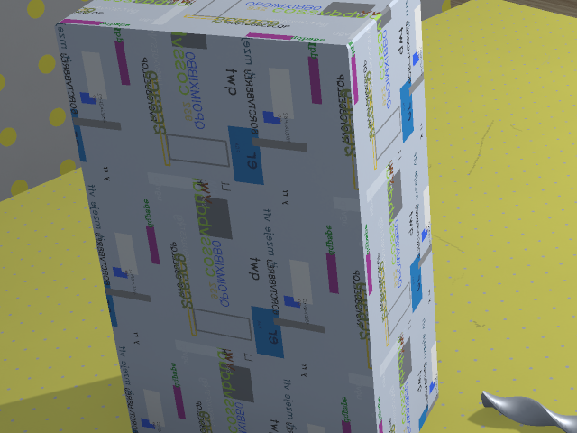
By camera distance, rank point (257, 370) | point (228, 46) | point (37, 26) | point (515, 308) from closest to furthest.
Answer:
1. point (228, 46)
2. point (257, 370)
3. point (515, 308)
4. point (37, 26)

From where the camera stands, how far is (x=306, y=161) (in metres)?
0.37

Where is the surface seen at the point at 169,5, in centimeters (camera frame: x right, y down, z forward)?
(-3.7, -6.5, 39.2)

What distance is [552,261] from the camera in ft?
1.79

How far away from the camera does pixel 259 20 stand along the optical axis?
1.223ft

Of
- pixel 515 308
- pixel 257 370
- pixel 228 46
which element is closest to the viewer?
pixel 228 46

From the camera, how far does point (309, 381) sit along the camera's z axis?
41.3 centimetres

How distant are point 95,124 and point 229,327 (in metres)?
0.08

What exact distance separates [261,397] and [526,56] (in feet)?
1.27

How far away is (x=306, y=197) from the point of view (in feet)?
1.24

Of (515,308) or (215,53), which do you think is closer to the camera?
(215,53)

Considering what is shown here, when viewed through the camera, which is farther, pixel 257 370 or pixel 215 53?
pixel 257 370

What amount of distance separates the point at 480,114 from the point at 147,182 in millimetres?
322

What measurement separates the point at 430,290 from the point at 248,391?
0.07 metres

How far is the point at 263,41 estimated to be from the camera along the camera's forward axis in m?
0.36

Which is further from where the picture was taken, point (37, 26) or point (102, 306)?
point (37, 26)

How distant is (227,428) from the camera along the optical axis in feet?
1.44

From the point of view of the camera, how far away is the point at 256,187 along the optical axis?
38.4 cm

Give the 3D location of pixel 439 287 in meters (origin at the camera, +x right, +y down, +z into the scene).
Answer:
(0.064, 0.030, 0.537)

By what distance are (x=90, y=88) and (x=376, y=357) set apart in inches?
4.82

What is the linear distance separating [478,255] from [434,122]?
142mm

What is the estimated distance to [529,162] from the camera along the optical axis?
62.9 cm

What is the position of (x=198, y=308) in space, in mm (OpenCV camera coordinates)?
(-30, 30, 418)
